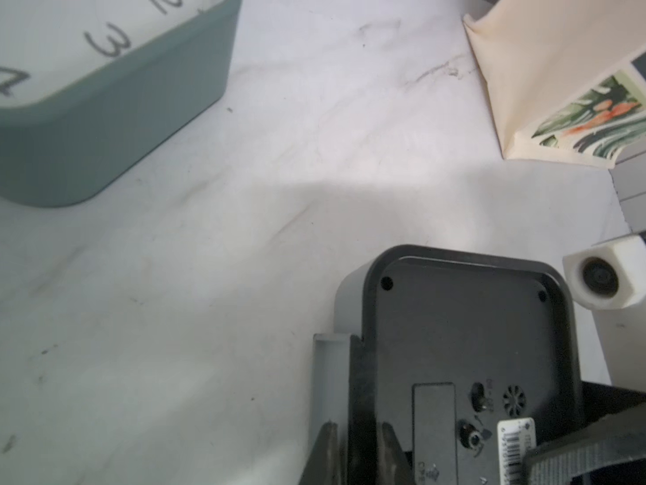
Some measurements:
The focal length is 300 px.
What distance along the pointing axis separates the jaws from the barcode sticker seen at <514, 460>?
8 millimetres
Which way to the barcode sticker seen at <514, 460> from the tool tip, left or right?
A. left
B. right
B
